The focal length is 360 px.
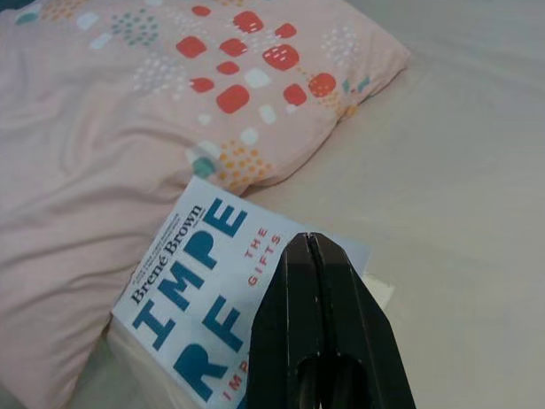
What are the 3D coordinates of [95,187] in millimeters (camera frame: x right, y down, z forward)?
(-145, -14, 297)

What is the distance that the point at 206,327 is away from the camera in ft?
0.883

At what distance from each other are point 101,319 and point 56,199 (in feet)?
0.347

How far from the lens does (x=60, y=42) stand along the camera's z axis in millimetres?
370

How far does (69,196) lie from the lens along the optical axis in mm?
292

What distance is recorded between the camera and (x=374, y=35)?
0.481 metres

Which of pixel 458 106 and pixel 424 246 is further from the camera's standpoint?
pixel 458 106

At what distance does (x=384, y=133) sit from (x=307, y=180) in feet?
0.381

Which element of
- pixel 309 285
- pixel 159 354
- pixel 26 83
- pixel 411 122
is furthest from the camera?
pixel 411 122

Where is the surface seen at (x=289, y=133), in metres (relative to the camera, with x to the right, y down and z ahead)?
(0.018, -0.077, 0.392)

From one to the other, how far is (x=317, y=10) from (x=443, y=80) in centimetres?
19.4

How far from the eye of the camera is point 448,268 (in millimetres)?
284

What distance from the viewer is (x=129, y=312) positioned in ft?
1.014

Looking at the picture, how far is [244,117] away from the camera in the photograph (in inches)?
14.50

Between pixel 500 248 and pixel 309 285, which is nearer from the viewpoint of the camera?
pixel 309 285

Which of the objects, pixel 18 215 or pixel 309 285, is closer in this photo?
pixel 309 285

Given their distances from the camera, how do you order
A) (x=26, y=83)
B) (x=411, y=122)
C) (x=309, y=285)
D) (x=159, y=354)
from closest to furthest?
(x=309, y=285) < (x=159, y=354) < (x=26, y=83) < (x=411, y=122)

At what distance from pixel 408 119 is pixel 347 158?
10.0cm

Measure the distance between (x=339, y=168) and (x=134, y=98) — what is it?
21.9cm

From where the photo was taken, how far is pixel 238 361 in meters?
0.245

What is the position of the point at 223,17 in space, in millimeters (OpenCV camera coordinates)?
(-56, -216, 413)

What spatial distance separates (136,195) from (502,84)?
46.0 cm

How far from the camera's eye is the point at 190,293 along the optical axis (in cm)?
29.0
